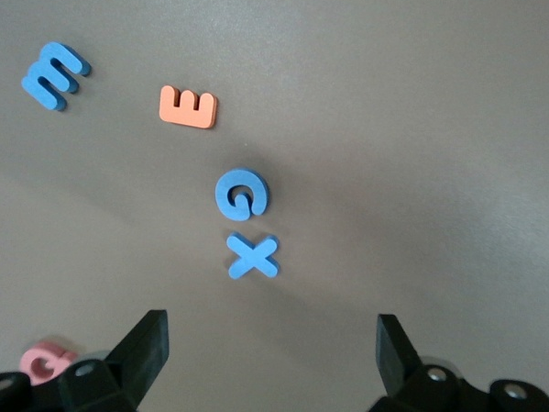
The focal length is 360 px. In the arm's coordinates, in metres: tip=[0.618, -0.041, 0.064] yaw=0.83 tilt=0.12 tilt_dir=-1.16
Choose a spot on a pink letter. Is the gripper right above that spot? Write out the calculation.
Pink letter: pixel (47, 361)
Spot straight below the gripper: (284, 269)
Error right in the picture ~ -0.178 m
Error up in the picture ~ -0.073 m
Picture right, in the arm's axes = (cos(yaw), sin(yaw)) = (cos(0.83), sin(0.83)) = (0.675, 0.738)
Picture up, in the arm's axes = (-sin(yaw), cos(yaw)) = (-0.738, 0.675)
Move = error right * picture right + error up * picture up = -0.178 * (0.675, 0.738) + (-0.073) * (-0.738, 0.675) = (-0.066, -0.181) m
Goal = tip + move = (0.618, -0.041) + (-0.066, -0.181) = (0.552, -0.222) m
Distance to move = sqrt((-0.066)**2 + (-0.181)**2) = 0.193 m
Lined up (within 0.02 m)? 0.193 >= 0.02, so no
